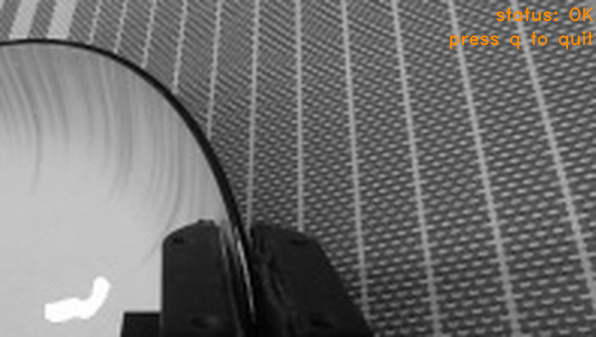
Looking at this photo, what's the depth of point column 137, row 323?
approximately 3.3 inches
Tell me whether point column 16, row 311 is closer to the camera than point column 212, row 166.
no
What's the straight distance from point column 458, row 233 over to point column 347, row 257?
approximately 0.9 inches
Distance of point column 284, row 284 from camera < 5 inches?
yes
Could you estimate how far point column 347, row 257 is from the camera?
approximately 5.5 inches
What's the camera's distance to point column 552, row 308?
approximately 4.7 inches
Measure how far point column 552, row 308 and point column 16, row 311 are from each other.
approximately 4.7 inches
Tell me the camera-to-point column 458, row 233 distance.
approximately 5.3 inches
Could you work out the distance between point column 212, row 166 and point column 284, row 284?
approximately 0.9 inches
